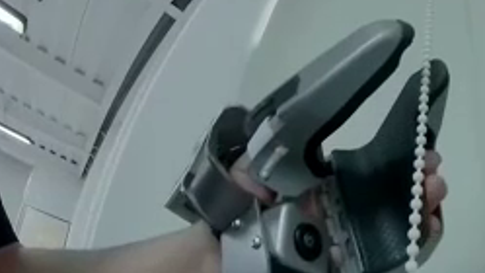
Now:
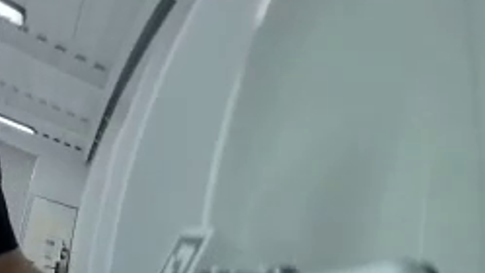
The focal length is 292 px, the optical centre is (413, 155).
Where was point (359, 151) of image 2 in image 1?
hidden
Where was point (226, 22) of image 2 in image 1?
[221, 41]
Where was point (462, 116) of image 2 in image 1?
[460, 143]
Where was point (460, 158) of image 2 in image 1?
[458, 192]
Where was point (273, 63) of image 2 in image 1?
[266, 84]
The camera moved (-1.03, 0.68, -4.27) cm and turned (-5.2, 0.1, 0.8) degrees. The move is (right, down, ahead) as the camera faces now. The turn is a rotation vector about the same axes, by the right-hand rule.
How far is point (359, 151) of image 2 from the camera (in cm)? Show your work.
In image 1: hidden, so can't triangulate
Estimated depth ≈ 45.8 cm
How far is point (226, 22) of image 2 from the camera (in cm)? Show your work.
In image 1: (221, 41)
Lens distortion: too large to triangulate
Estimated depth ≈ 72.3 cm
